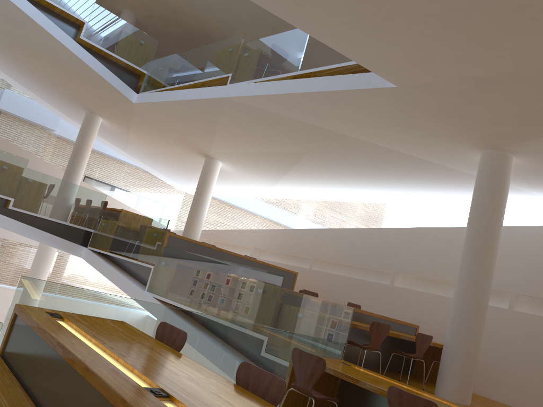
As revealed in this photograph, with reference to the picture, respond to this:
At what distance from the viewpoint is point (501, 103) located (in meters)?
5.03

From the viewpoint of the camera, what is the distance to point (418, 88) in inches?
208

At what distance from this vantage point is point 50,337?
239 centimetres

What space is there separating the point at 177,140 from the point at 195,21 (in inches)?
126

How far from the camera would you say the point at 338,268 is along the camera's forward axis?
33.9 feet

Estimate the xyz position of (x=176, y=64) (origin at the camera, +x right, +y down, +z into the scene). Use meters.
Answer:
(-1.89, -2.76, 9.37)

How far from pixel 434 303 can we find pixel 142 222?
5337 millimetres

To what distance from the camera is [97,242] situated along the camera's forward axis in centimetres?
932

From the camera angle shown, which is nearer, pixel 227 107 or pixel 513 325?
pixel 513 325

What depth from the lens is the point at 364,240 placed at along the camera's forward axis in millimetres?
9783

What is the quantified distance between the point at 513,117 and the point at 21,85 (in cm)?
1241

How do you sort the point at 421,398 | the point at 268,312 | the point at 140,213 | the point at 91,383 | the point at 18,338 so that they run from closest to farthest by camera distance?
1. the point at 91,383
2. the point at 18,338
3. the point at 421,398
4. the point at 268,312
5. the point at 140,213

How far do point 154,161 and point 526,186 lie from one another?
1036 centimetres

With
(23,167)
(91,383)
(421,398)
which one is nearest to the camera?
(91,383)

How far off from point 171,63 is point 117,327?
295 inches

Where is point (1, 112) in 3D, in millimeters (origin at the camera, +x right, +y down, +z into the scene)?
(-7224, -2432, 12573)

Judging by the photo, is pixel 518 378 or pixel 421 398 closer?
pixel 421 398

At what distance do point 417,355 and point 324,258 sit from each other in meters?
4.57

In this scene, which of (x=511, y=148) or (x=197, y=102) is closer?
(x=511, y=148)

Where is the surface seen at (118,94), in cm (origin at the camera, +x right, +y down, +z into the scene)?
(-326, -233, 1003)

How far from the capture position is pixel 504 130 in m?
5.62

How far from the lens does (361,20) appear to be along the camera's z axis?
4.18 m

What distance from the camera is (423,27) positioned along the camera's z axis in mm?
4087
